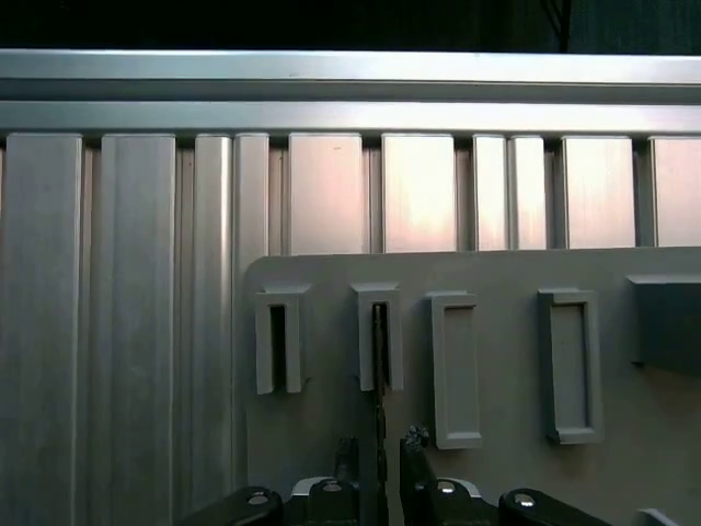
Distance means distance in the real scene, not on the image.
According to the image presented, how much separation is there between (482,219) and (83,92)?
0.178 metres

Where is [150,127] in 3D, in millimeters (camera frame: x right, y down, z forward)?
(-84, -60, 182)

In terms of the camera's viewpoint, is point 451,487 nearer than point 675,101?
Yes

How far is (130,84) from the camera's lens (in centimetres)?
18.2

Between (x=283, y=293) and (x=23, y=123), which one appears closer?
(x=283, y=293)

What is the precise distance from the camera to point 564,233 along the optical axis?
0.611 feet

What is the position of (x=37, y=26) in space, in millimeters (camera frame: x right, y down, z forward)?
(-718, -559, 992)

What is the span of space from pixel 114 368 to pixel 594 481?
203mm

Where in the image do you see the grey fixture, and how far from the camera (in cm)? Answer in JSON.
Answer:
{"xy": [493, 274], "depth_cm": 17.8}

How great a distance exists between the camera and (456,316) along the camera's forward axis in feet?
0.554

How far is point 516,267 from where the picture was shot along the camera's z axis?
0.178 metres

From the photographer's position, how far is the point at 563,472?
17.6 centimetres

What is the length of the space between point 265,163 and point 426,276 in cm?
8.2

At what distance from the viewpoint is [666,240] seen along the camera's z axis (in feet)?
0.618

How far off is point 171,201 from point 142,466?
4.34 inches

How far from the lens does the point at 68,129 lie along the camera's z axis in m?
0.181

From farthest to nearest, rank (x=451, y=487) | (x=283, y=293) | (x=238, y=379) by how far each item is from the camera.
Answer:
(x=238, y=379)
(x=283, y=293)
(x=451, y=487)

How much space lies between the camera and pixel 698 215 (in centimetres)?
18.9
